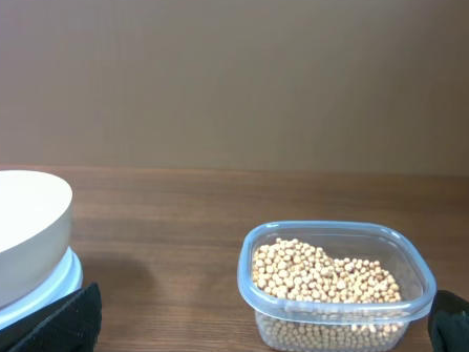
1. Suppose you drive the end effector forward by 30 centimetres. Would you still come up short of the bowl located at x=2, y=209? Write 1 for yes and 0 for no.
0
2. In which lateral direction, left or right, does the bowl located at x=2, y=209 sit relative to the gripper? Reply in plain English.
The bowl located at x=2, y=209? left.
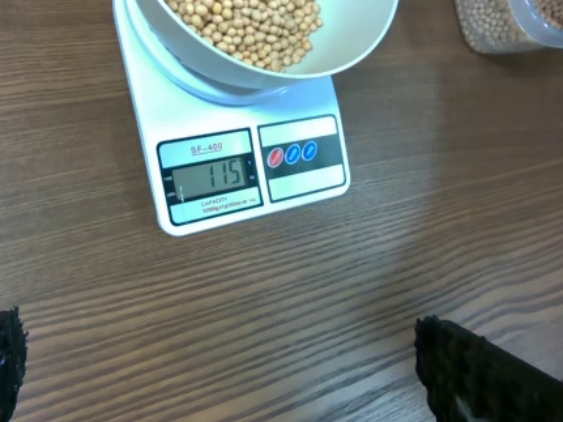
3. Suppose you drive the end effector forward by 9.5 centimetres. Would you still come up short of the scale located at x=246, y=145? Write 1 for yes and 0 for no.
1
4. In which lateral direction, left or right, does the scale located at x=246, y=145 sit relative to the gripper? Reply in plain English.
The scale located at x=246, y=145? right.
